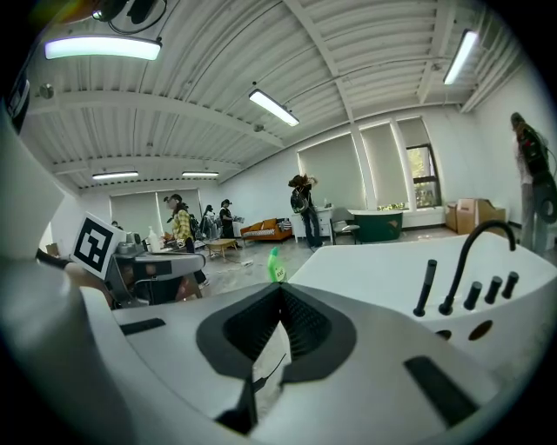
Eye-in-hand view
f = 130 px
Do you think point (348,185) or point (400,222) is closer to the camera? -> I'd say point (400,222).
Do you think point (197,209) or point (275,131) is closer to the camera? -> I'd say point (275,131).
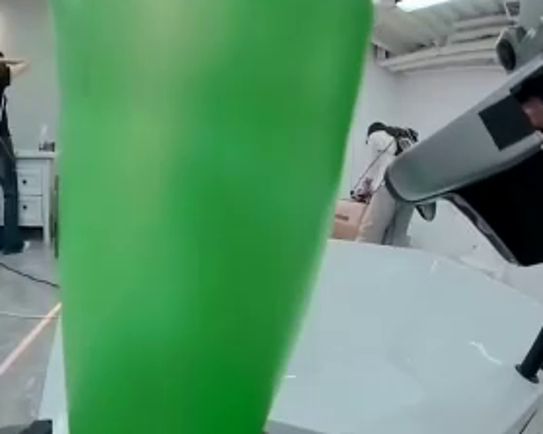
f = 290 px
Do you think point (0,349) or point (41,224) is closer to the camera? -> I'd say point (0,349).
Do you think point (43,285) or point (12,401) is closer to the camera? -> I'd say point (12,401).
